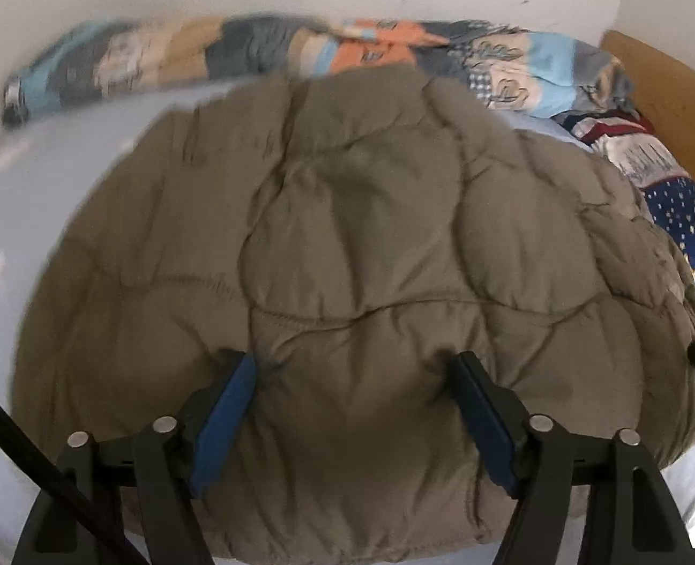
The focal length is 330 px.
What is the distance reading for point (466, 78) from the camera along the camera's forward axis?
1.862ft

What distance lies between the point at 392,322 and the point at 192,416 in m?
0.076

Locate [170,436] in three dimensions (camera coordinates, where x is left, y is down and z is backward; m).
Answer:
(0.043, 0.037, -0.065)

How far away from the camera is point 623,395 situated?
112 mm

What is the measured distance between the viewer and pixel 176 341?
4.59 inches

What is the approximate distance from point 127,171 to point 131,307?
117mm

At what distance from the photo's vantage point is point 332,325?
0.399ft

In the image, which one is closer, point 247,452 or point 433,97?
point 247,452

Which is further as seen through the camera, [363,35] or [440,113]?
[363,35]

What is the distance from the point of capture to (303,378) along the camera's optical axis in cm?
11.1

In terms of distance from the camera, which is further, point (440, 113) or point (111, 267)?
point (440, 113)

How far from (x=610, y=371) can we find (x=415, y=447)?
10.4cm

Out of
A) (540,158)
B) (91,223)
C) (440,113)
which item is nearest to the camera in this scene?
(91,223)

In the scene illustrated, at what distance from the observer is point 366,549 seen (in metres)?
0.087

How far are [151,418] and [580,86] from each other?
0.964 m

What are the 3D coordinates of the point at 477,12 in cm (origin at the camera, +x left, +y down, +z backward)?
(-45.2, -94.0, -79.7)

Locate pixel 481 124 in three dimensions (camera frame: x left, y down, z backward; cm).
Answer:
(-9.0, -10.6, -19.1)

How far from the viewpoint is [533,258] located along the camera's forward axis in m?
0.141

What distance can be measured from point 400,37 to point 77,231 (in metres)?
0.755

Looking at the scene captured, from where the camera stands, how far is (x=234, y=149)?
179 millimetres

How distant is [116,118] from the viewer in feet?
1.464

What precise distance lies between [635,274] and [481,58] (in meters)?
0.696

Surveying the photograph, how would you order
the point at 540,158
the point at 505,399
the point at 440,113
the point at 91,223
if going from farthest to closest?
1. the point at 540,158
2. the point at 440,113
3. the point at 91,223
4. the point at 505,399
